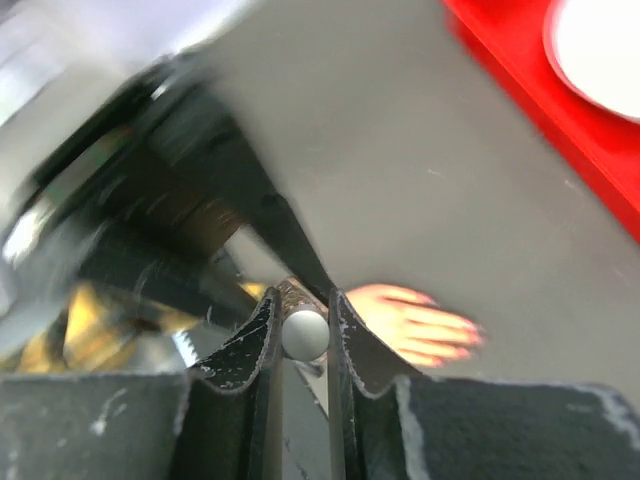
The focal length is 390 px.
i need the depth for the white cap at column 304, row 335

Approximately 12.6 cm

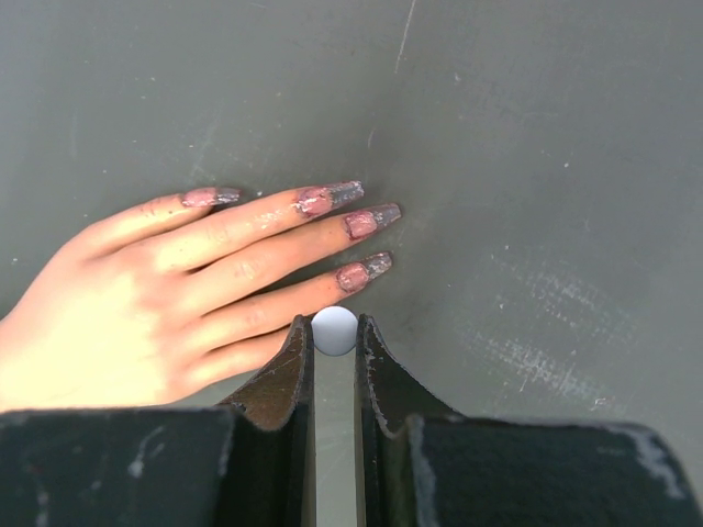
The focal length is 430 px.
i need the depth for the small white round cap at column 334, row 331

Approximately 13.1 cm

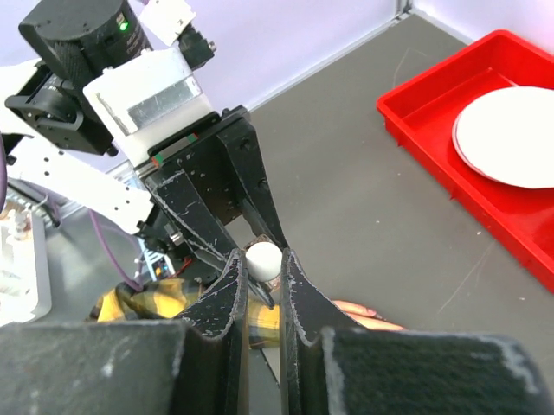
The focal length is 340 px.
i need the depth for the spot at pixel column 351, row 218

Approximately 62.1 cm

